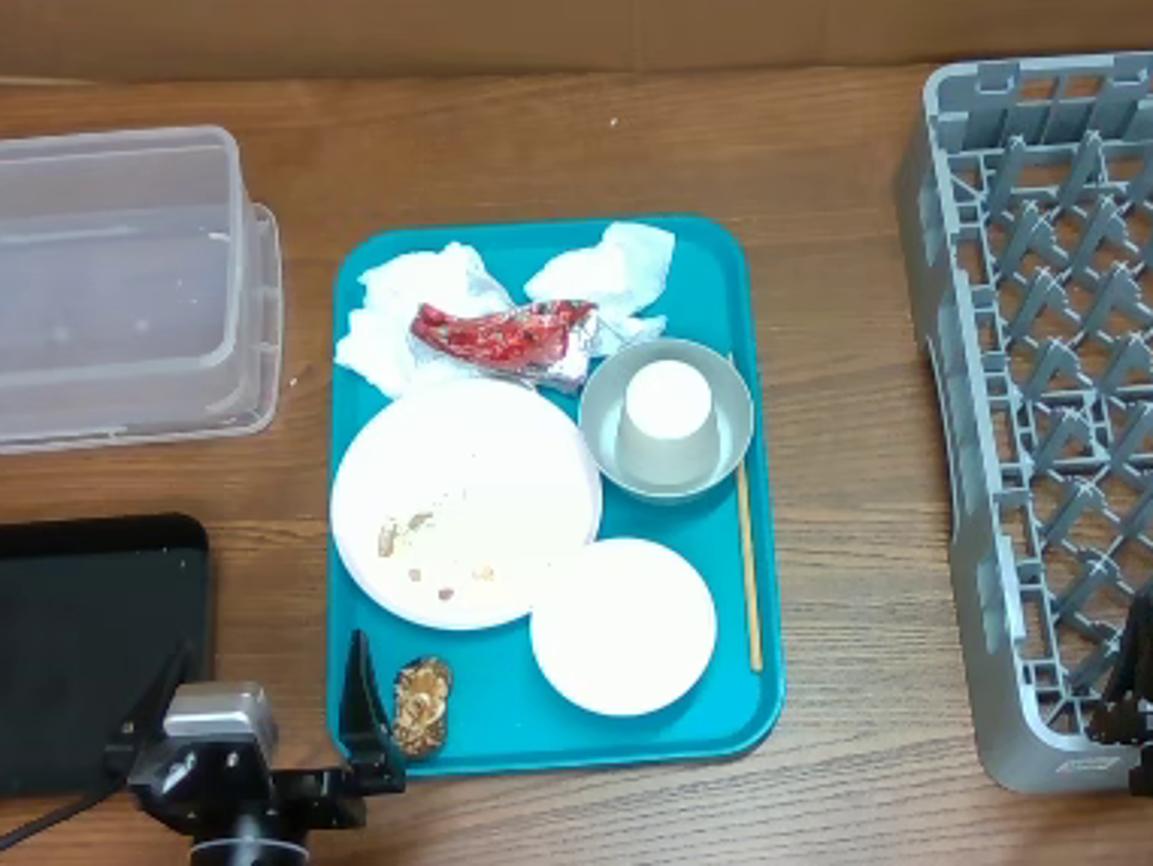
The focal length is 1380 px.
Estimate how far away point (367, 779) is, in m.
0.733
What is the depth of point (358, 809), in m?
0.729
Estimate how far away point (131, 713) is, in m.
0.711
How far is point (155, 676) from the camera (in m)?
0.728
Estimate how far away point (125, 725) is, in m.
0.705
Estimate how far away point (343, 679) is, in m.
0.717
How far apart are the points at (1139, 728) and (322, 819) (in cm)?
42.1
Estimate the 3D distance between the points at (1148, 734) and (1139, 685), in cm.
2.6
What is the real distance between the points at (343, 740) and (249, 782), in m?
0.051
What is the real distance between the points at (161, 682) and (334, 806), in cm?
11.8
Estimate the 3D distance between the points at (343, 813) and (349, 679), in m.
0.069
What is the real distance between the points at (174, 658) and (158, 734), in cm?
4.2
